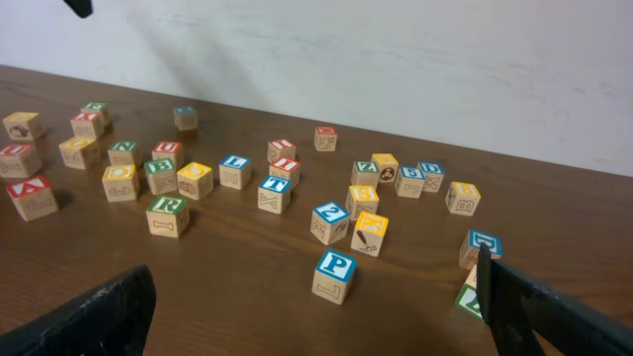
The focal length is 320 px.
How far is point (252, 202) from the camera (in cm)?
39.0
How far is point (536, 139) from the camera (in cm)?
56.6
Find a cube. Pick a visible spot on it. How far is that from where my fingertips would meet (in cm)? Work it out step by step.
Where the fingertips would meet: at (312, 294), depth ≈ 9.5 cm
Cube: at (334, 268), depth ≈ 27.5 cm
Forward = object depth - fingertip depth = 27.5 - 9.5 = 18.0 cm
Right of the fingertips ≈ 1.8 cm
Down from the fingertips ≈ 4.4 cm
Distance = √(forward² + right² + down²) = √(18.0² + 1.8² + 4.4²) = 18.6 cm
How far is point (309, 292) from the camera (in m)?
0.290
